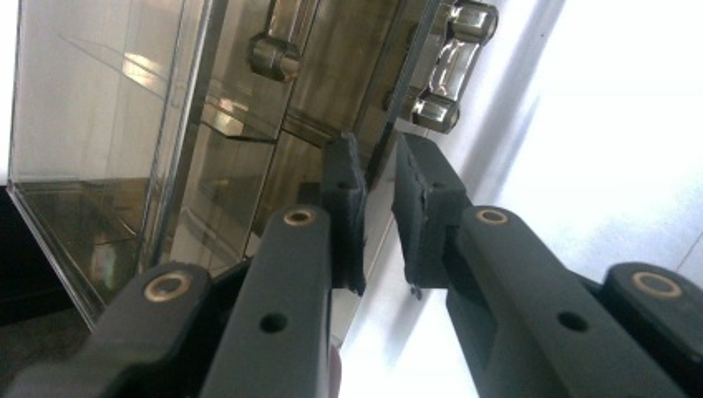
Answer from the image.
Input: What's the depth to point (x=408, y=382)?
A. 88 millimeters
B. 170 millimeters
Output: B.
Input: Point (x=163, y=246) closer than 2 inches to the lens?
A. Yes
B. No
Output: B.
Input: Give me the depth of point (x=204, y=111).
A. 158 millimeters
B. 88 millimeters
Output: B.
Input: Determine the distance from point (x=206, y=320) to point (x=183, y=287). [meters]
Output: 0.007 meters.
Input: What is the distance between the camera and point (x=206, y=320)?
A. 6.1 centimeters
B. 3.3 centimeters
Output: A.
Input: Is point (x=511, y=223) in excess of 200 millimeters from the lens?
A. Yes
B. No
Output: B.
